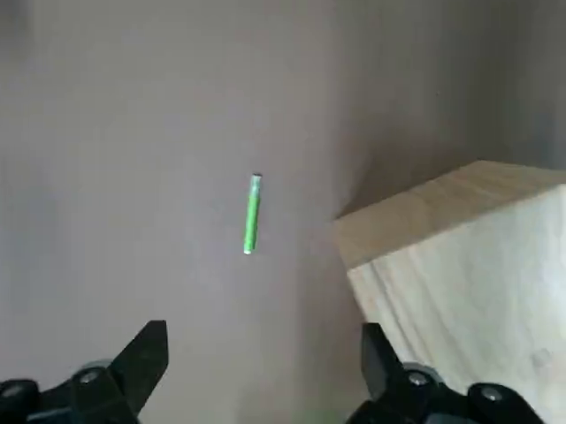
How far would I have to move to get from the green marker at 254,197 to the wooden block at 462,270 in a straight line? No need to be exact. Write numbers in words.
Thirteen inches.
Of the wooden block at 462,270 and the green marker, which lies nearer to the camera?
The wooden block.
